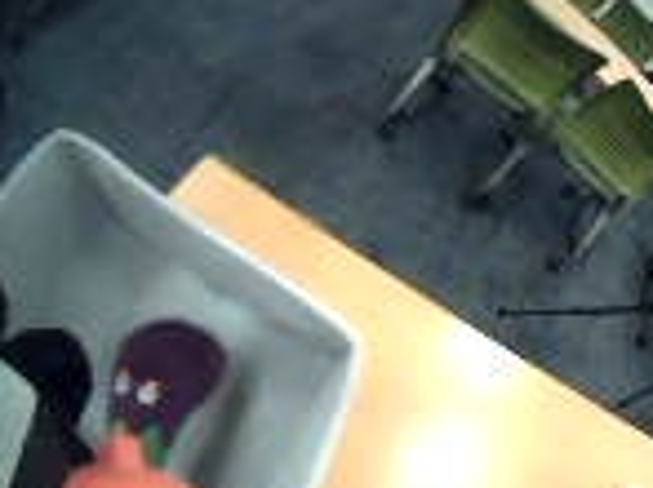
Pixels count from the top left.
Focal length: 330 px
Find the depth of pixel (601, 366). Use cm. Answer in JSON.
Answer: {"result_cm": 120.5}
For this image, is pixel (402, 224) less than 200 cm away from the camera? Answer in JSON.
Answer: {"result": true}
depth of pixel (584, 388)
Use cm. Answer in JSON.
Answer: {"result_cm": 115.2}
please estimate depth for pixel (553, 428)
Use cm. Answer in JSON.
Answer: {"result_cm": 37.9}
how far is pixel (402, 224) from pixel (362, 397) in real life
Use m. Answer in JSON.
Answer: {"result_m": 1.078}
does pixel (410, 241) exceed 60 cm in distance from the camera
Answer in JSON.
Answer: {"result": true}
